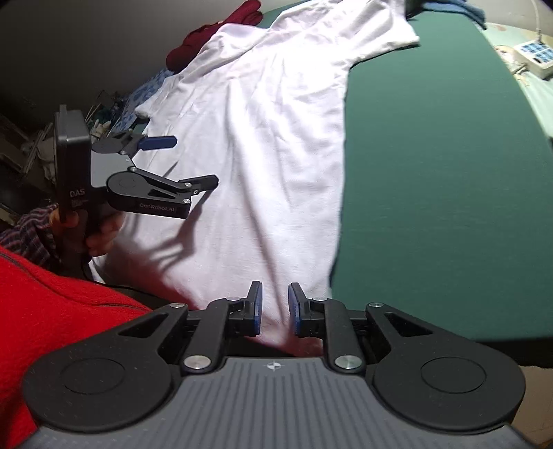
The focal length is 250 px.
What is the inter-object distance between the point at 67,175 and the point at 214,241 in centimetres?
16.0

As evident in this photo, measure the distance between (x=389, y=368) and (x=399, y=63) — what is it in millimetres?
343

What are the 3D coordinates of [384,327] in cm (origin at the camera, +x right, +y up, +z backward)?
(3.5, -3.3, -7.2)

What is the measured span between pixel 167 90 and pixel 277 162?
49.2cm

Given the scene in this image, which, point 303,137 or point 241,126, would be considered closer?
point 303,137

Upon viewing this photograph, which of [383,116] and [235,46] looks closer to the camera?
[383,116]

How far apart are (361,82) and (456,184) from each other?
17.6 cm

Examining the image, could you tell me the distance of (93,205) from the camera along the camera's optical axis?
8.40 inches

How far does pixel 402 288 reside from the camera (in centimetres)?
16.1

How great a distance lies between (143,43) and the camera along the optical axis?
75.0 centimetres

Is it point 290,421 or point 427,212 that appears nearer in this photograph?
point 290,421

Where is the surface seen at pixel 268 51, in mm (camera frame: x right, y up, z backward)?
(-12, 328, -411)

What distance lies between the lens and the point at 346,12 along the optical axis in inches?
11.98

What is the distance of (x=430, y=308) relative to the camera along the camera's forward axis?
0.145 meters

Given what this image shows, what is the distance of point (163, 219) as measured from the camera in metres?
0.312

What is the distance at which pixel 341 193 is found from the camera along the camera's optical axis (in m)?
0.216

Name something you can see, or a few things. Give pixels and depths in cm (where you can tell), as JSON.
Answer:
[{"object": "shirt", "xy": [270, 137], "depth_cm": 28.9}, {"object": "red sleeve", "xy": [52, 311]}]

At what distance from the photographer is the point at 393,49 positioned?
0.894 feet
